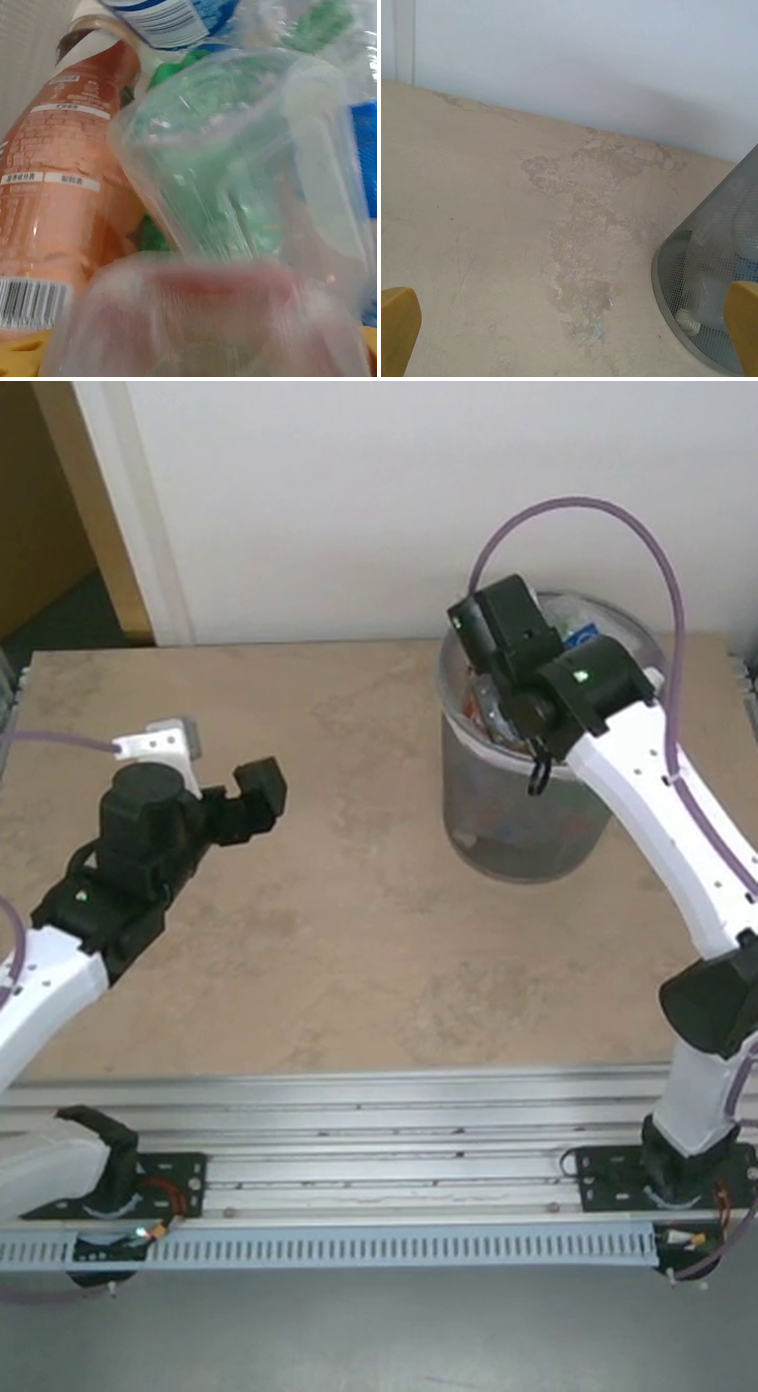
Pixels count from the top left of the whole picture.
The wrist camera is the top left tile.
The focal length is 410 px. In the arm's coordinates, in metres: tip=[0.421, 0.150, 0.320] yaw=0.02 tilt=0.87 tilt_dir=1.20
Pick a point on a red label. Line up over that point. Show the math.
Red label: at (221, 281)
Going straight down, the gripper lands at: (212, 345)
Error right in the picture ≈ -0.010 m (measured in the arm's xy plane; from this camera angle, the point appears right of the landing spot)
Error up in the picture ≈ 0.011 m
Picture right, in the arm's axes = (cos(yaw), sin(yaw)) = (cos(0.02), sin(0.02)) = (1.000, 0.020)
Picture up, in the arm's axes = (-sin(yaw), cos(yaw)) = (-0.020, 1.000)
Move = error right × picture right + error up × picture up = -0.010 × (1.000, 0.020) + 0.011 × (-0.020, 1.000) = (-0.010, 0.011) m
Goal = tip + move = (0.421, 0.150) + (-0.010, 0.011) = (0.411, 0.161) m
Distance to move = √((-0.010)² + 0.011²) = 0.015 m
Lined up already (within 0.02 m)? 0.015 < 0.02, so yes
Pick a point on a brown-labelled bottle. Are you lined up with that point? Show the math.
Brown-labelled bottle: at (37, 233)
Going straight down, the gripper lands at: (212, 345)
Error right in the picture ≈ -0.040 m
Error up in the picture ≈ 0.031 m
Picture right, in the arm's axes = (cos(yaw), sin(yaw)) = (cos(0.02), sin(0.02)) = (1.000, 0.020)
Picture up, in the arm's axes = (-sin(yaw), cos(yaw)) = (-0.020, 1.000)
Move = error right × picture right + error up × picture up = -0.040 × (1.000, 0.020) + 0.031 × (-0.020, 1.000) = (-0.041, 0.030) m
Goal = tip + move = (0.421, 0.150) + (-0.041, 0.030) = (0.380, 0.180) m
Distance to move = √((-0.041)² + 0.030²) = 0.051 m
Lined up (within 0.02 m)? 0.051 ≥ 0.02, so no
